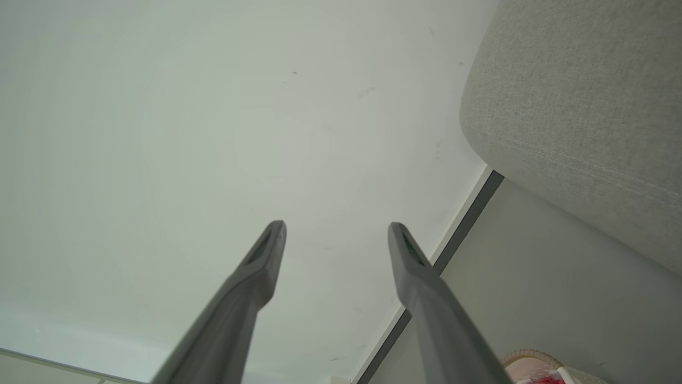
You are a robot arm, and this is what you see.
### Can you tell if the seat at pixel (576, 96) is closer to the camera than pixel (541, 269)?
Yes

